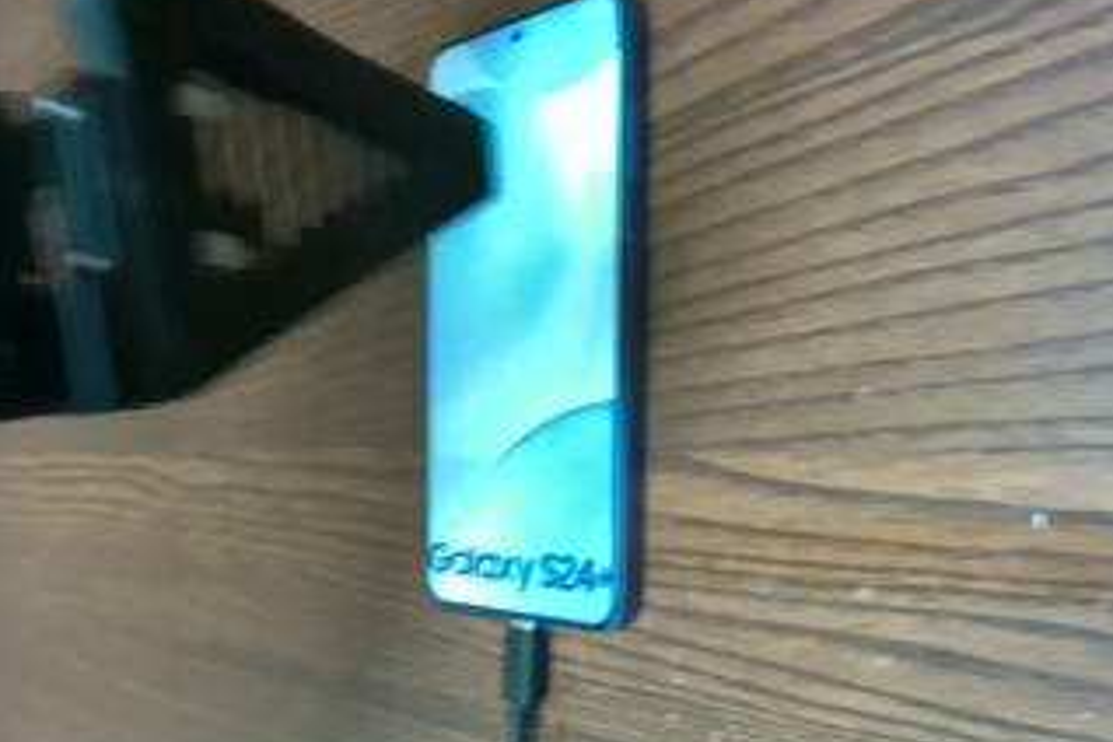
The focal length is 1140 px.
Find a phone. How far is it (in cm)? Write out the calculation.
Position in the image: (537, 260)
Opposite edges: (531, 616), (539, 11)
Span in the image = √((539 − 531)² + (616 − 11)²) = 605 px
Actual span ≈ 15.5 cm
Depth = focal length × actual span ÷ span in the image = 1140 × 15.5 ÷ 605 = 29.2 cm
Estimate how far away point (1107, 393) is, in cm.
20.4
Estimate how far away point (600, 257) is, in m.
0.277
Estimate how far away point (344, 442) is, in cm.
37.0
